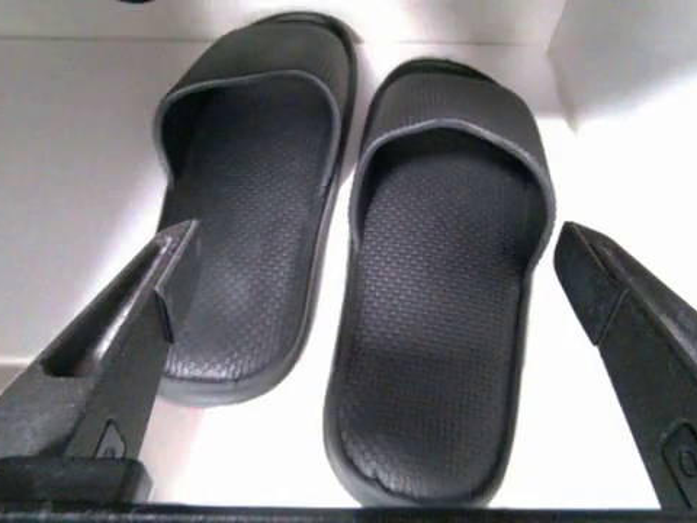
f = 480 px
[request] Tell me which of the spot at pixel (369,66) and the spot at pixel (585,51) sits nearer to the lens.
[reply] The spot at pixel (585,51) is in front.
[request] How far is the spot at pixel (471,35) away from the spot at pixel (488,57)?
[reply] Estimated: 1.8 cm.
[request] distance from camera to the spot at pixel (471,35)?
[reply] It's 30.8 cm away.
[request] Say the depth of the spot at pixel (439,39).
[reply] Close to 31.2 cm.
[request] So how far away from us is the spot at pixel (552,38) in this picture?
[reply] 29.7 cm or so.
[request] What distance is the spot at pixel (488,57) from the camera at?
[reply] About 30.8 cm.
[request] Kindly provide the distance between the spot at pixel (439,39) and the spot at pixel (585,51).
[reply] Around 9.5 cm, point to point.
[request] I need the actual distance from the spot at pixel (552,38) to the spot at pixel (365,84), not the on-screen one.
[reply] Best guess: 12.3 cm.
